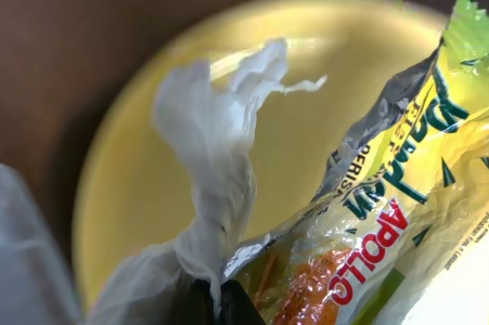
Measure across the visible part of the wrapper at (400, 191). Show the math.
True span ≈ 4.2 cm
Edges: (343, 141), (464, 247)
Apparent span = √((464 - 343)² + (247 - 141)²) = 161 px
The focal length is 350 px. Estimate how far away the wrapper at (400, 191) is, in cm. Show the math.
Distance from the camera = focal length × true span / apparent span = 350 × 4.2 / 161 = 9.1 cm
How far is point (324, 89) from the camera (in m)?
0.15
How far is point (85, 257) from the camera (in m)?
0.14
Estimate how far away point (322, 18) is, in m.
0.14
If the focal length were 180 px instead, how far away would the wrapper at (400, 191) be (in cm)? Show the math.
Distance from the camera = focal length × true span / apparent span = 180 × 4.2 / 161 = 4.7 cm
